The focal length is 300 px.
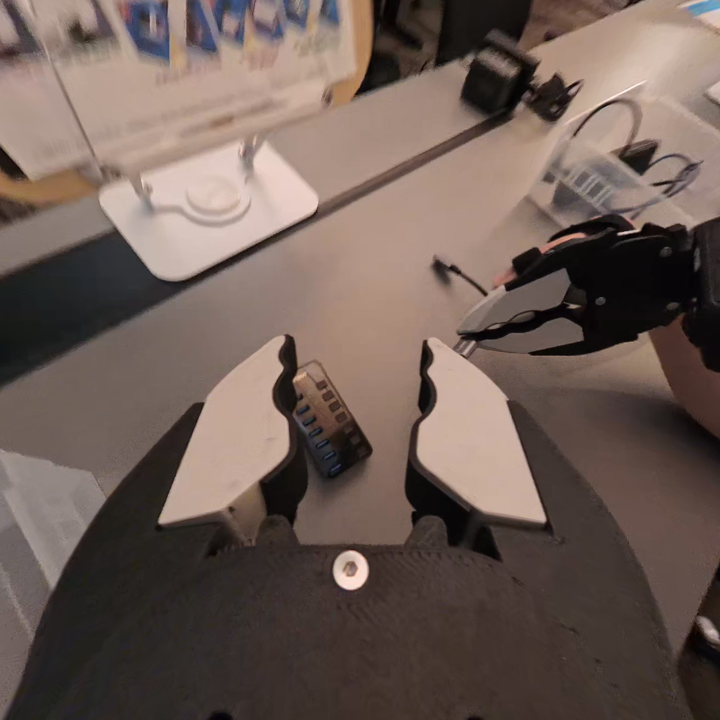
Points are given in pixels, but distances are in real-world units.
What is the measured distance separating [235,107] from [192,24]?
0.047 metres

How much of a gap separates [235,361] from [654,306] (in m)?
0.351

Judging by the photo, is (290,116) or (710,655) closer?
(290,116)

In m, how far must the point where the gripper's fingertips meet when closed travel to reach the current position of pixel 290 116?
0.239

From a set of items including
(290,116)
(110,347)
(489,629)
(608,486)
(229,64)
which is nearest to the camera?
(489,629)

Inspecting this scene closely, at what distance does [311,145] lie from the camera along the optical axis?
450mm

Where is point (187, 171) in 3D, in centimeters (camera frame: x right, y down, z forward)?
(-22.2, -24.2, 38.9)

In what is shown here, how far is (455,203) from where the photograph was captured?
44.8 centimetres

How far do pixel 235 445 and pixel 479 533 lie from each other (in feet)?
0.195

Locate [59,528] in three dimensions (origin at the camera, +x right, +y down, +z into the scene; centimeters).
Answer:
(-17.8, 10.0, 17.9)

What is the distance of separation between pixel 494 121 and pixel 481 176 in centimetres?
15.6

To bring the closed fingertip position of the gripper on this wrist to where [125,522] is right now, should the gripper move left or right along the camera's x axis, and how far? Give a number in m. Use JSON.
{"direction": "left", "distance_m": 0.047}

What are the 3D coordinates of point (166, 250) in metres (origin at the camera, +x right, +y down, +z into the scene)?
(-0.220, -0.125, 0.344)

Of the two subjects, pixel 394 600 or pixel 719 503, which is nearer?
pixel 394 600

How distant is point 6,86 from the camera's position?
0.170m

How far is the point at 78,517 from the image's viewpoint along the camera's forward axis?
0.204m

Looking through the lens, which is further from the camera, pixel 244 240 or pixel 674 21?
pixel 674 21

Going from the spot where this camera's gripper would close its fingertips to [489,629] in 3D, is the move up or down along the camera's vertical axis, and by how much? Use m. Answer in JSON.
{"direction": "down", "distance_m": 0.048}

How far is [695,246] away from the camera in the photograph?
18.4cm

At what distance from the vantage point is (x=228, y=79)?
0.230m

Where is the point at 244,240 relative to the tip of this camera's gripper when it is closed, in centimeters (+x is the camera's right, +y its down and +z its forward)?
(-13.9, -13.5, 22.1)

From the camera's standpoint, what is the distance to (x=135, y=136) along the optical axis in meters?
0.211

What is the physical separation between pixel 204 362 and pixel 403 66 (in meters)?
2.431

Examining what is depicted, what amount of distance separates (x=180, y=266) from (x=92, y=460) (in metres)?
0.210

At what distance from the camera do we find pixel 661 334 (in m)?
0.310

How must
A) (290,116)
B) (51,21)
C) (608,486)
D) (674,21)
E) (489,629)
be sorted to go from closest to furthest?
(489,629)
(51,21)
(290,116)
(608,486)
(674,21)

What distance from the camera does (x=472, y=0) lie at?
0.680 m
